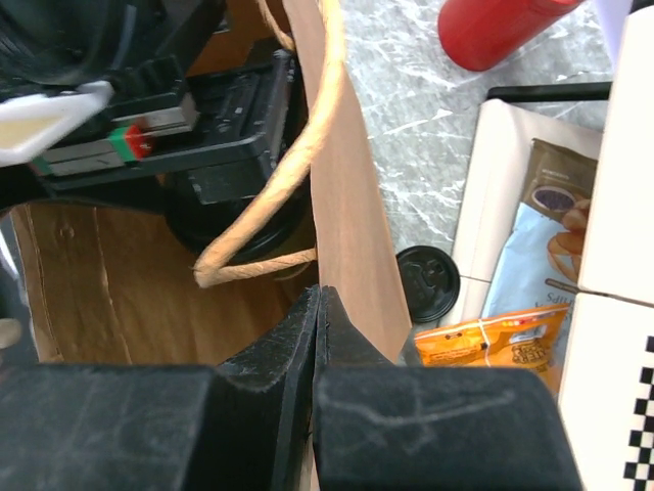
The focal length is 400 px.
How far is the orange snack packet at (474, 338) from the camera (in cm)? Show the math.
Real size ≈ 15.0 cm
Edges: (421, 332), (552, 347)
Size in pixels = √((552 − 421)² + (347 − 332)²) = 132 px
Depth = focal length × real size ÷ size in pixels = 400 × 15.0 ÷ 132 = 45.5 cm
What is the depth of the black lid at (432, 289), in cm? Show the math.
Real size ≈ 9.1 cm
Edges: (422, 245), (440, 318)
Size in pixels = √((440 − 422)² + (318 − 245)²) = 75 px
Depth = focal length × real size ÷ size in pixels = 400 × 9.1 ÷ 75 = 48.5 cm
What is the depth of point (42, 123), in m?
0.094
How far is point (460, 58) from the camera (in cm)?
51.4
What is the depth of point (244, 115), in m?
0.111
